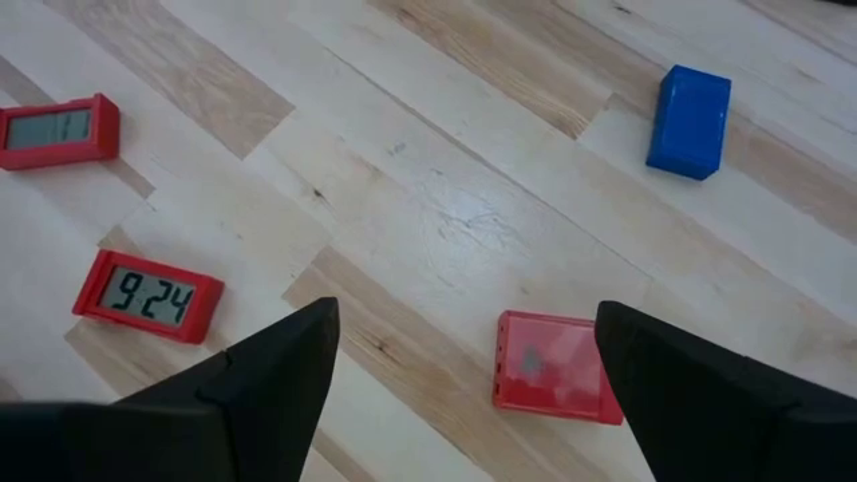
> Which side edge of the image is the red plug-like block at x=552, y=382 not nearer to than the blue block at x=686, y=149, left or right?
right
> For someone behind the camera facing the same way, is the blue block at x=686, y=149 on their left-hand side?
no
